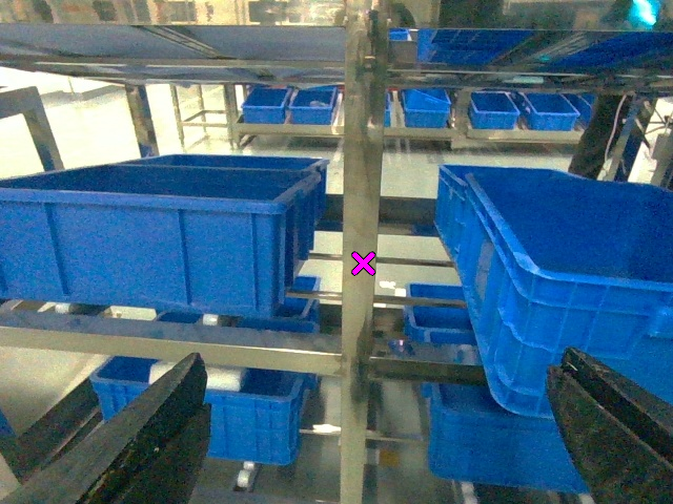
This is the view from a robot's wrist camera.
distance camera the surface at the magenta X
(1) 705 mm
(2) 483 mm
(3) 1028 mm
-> 2
